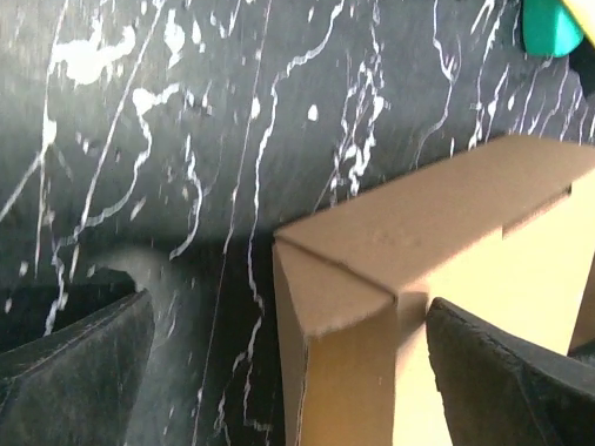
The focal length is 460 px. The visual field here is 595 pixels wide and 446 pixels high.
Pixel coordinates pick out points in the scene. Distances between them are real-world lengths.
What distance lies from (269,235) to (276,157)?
0.030 metres

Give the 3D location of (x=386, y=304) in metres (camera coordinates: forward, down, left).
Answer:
(0.134, 0.024, -0.026)

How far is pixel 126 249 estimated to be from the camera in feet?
0.469

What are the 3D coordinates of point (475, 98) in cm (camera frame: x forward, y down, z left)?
(24.7, -6.6, -9.4)

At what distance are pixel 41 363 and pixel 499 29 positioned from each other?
25.3 cm

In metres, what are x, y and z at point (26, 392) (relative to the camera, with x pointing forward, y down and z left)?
(0.078, 0.030, 0.047)

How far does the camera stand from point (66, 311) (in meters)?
0.136

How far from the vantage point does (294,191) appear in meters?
0.182

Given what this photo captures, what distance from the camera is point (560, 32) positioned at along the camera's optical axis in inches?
9.62

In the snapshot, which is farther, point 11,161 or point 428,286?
point 428,286

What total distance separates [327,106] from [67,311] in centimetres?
11.7

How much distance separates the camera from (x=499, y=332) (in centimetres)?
10.8

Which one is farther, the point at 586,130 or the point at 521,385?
the point at 586,130

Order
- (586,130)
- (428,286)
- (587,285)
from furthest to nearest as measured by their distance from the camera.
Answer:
(587,285) > (586,130) > (428,286)

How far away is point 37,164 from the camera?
4.72 inches

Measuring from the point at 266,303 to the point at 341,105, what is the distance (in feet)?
0.281

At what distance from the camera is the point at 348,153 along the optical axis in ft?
0.642

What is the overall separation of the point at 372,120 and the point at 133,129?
4.09 inches

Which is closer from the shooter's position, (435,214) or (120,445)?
(120,445)

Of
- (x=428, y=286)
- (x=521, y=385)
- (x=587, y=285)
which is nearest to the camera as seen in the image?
(x=521, y=385)

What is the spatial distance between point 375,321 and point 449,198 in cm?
7.6

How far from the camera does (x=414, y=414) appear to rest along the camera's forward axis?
16.1cm

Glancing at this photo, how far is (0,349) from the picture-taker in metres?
0.126
